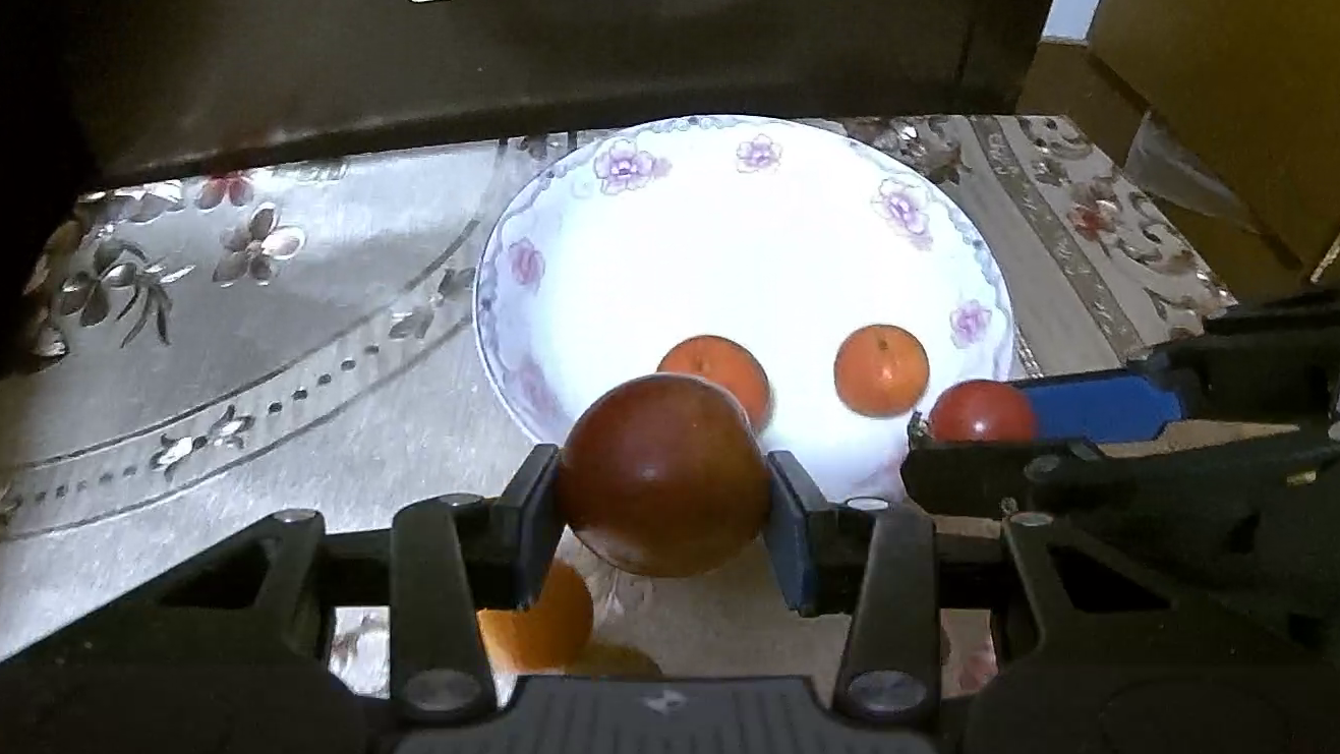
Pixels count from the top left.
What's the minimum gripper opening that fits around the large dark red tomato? 3.7cm
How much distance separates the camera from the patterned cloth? 26.3cm
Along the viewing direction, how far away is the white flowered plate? 27.3cm
